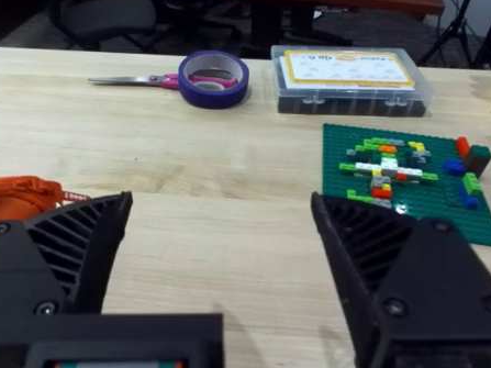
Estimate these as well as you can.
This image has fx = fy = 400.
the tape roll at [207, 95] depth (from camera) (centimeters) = 51.4
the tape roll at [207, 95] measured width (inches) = 3.7
